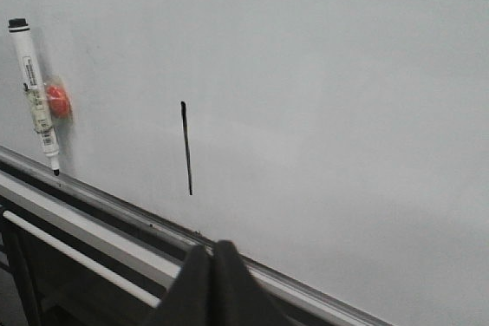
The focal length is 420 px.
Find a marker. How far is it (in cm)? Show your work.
Location: (19, 29)
Edges: (16, 18), (57, 175)
Size in the image = √((57 − 16)² + (175 − 18)²) = 162 px
Physical size ≈ 13.6 cm
Depth = focal length × physical size / size in the image = 420 × 13.6 / 162 = 35.3 cm
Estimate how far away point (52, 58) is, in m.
0.354
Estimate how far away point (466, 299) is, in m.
0.221
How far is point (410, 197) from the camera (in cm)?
21.7
